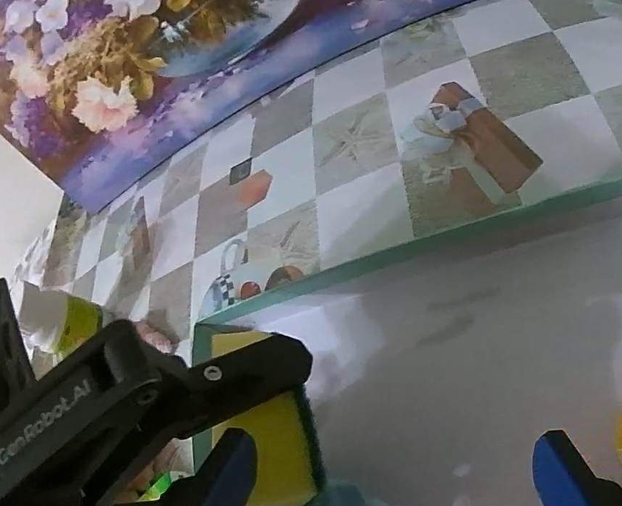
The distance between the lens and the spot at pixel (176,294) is 352 millimeters.
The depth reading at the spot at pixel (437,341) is 205 millimeters.
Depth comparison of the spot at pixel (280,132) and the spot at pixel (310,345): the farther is the spot at pixel (280,132).
